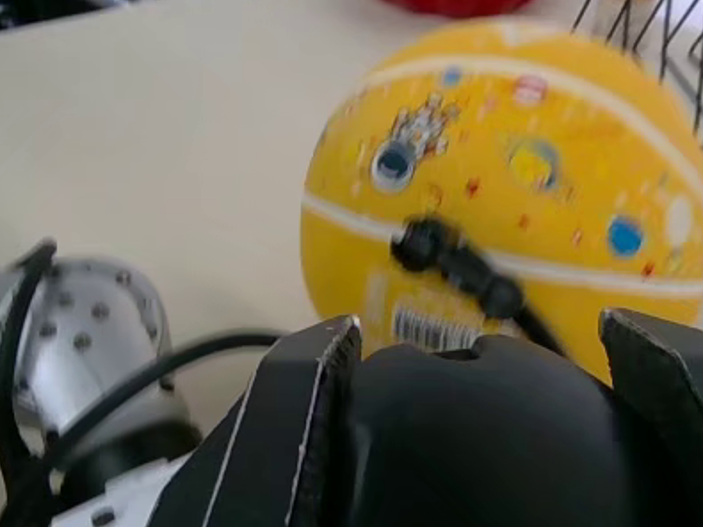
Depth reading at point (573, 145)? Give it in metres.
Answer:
Somewhere near 0.239 m.
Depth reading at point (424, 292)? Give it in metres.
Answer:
Somewhere near 0.246 m.
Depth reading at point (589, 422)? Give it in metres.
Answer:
Somewhere near 0.072 m.
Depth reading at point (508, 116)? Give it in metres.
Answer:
Somewhere near 0.242 m.
